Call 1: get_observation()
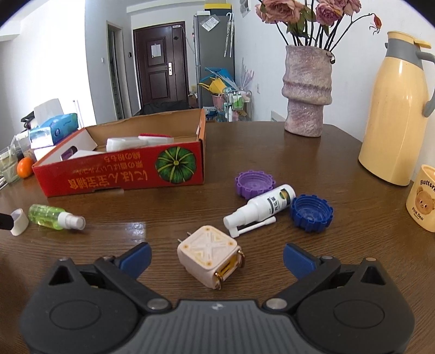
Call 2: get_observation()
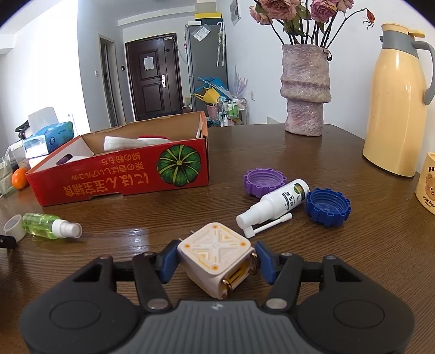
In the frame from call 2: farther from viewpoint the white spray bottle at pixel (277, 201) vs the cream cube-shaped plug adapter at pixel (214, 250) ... The white spray bottle
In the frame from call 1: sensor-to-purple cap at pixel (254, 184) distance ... 27.2cm
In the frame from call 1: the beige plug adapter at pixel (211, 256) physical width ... 5.1cm
